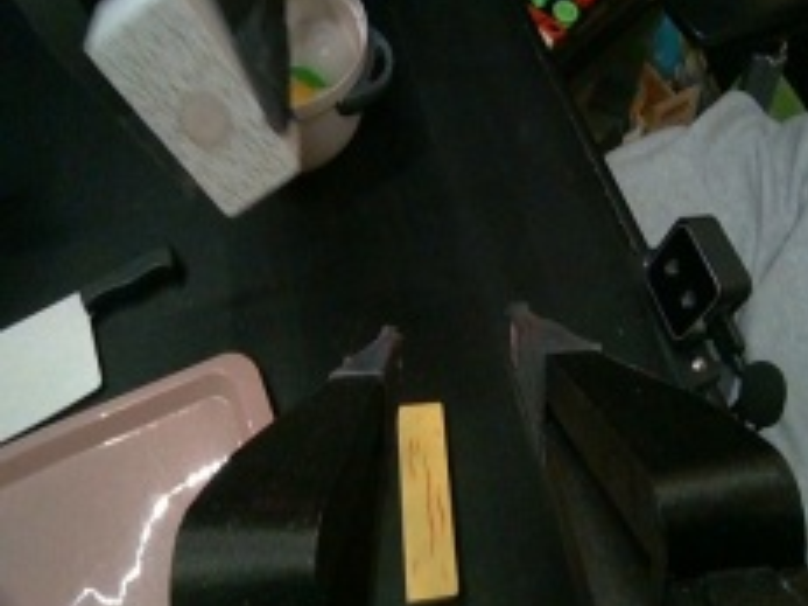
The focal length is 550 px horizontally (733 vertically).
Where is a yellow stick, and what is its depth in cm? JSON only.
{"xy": [424, 499], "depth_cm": 28.3}
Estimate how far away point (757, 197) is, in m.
0.441
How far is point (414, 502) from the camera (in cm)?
28.3
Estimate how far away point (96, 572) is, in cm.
27.2
